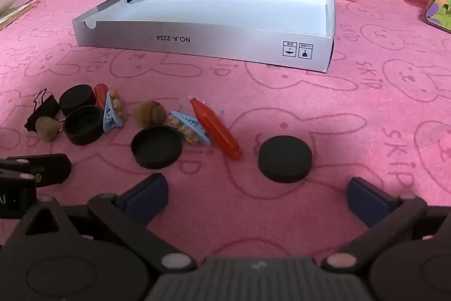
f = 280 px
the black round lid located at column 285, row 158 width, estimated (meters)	0.03
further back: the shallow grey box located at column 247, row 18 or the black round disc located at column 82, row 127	shallow grey box
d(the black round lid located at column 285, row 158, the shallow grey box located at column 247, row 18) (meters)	0.23
